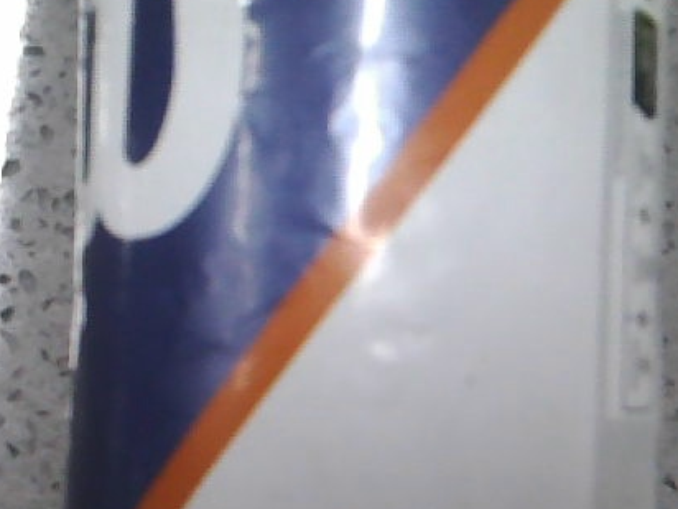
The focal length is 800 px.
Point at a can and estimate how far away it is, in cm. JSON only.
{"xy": [366, 389], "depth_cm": 6.1}
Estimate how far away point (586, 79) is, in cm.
6.5
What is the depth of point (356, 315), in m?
0.061
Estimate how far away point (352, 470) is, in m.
0.061
